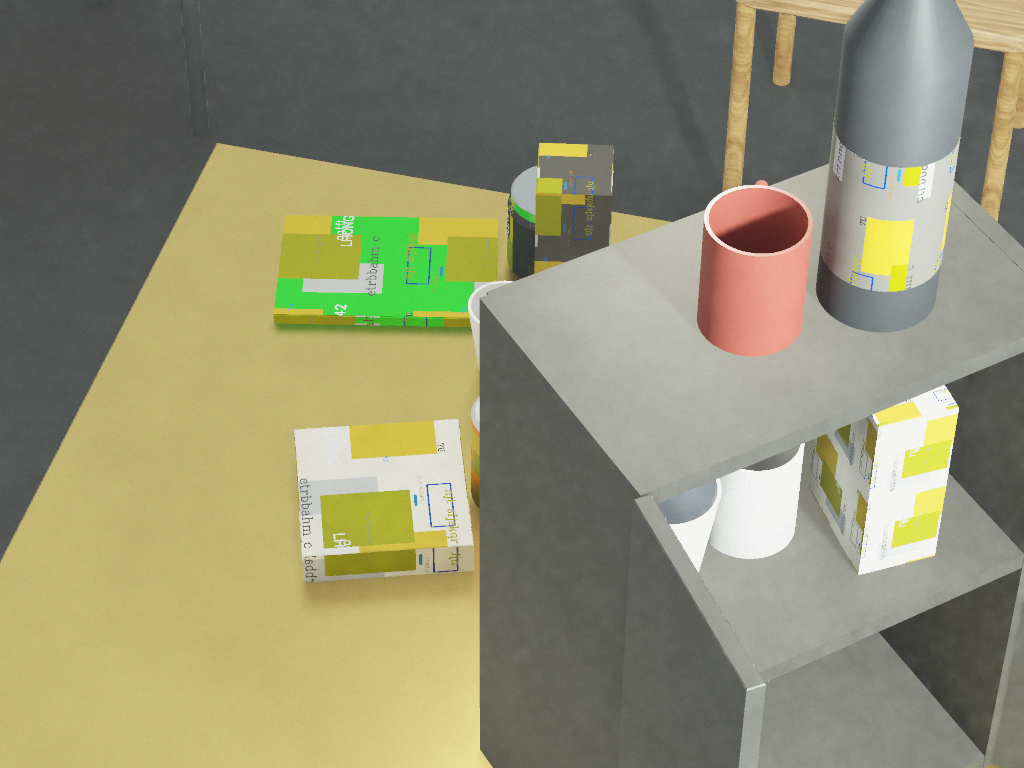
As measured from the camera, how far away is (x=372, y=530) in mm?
2602

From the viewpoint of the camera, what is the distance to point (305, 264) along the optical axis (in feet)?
9.49

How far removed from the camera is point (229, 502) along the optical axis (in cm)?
267.5

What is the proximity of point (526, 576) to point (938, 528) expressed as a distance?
0.32 m

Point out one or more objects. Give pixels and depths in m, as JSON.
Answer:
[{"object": "mug", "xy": [754, 269], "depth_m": 2.002}]

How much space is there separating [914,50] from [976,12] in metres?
2.13

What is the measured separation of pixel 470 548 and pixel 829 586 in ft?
1.48

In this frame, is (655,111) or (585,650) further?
(655,111)

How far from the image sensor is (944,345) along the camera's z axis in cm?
207.1

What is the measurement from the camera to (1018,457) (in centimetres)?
222.7

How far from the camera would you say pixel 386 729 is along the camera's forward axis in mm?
2485

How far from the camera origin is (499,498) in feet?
7.25

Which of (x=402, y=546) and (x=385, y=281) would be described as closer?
(x=402, y=546)

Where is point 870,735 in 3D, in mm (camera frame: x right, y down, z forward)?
(306, 300, 2464)

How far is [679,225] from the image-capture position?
7.092 feet

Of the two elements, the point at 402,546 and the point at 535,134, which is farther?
the point at 535,134

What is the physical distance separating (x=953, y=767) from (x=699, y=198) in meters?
2.06

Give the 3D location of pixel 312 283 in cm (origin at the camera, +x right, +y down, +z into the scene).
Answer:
(-19.9, -10.0, 287.3)
